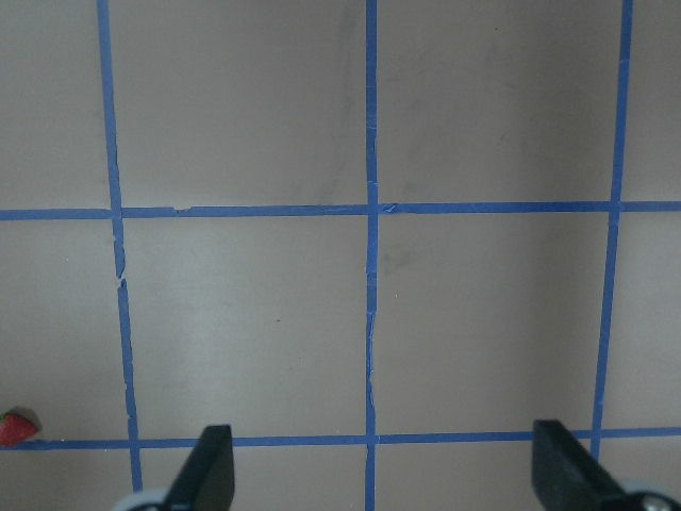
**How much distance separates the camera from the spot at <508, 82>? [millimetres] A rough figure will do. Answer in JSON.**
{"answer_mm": 458}

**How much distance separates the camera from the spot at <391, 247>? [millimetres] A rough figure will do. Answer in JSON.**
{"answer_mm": 481}

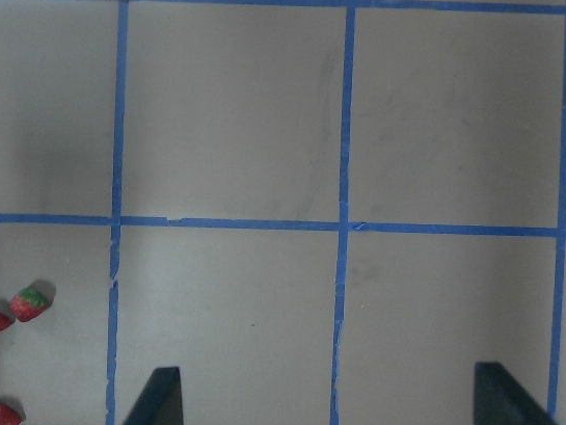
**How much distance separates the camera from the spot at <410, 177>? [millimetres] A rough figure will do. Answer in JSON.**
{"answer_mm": 515}

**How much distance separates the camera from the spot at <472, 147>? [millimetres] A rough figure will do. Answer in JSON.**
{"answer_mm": 513}

